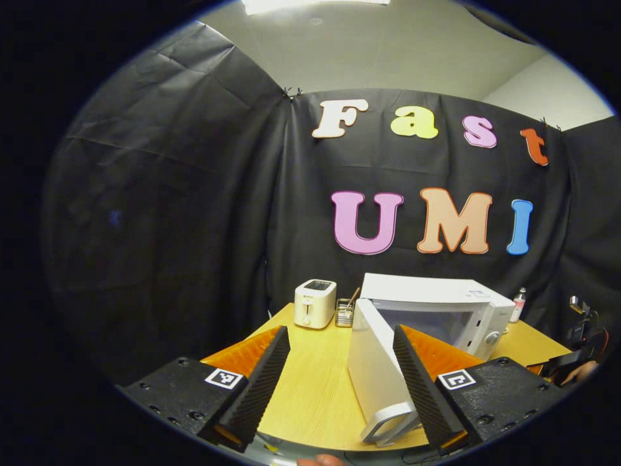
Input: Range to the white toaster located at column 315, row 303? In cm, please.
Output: approx. 62.8 centimetres
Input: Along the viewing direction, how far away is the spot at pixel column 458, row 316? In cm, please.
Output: approx. 41.8 centimetres
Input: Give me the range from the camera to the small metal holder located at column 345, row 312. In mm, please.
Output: approx. 702 millimetres
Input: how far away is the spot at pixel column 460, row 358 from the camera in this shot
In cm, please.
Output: approx. 7.2 centimetres
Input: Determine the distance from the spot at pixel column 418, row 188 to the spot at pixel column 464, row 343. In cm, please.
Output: approx. 68.3 centimetres
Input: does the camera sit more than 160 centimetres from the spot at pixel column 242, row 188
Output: no
